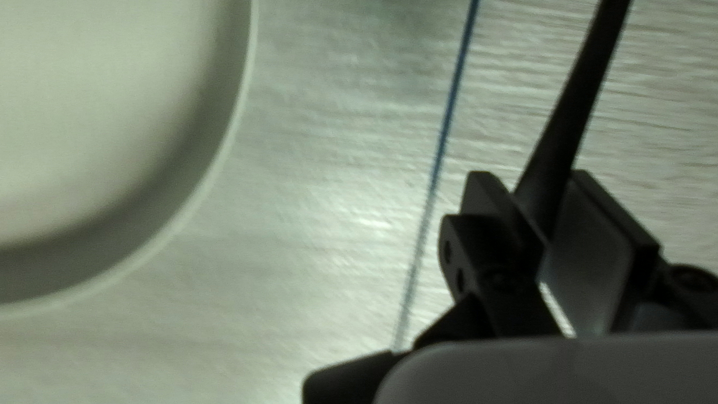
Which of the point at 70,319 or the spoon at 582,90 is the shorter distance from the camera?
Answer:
spoon at 582,90
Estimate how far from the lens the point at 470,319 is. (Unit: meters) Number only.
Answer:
0.115
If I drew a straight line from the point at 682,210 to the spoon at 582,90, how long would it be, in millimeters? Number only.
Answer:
140
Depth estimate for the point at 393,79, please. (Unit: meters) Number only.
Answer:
0.215
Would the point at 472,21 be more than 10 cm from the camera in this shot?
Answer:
yep
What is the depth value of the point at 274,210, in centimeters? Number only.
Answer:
23.4
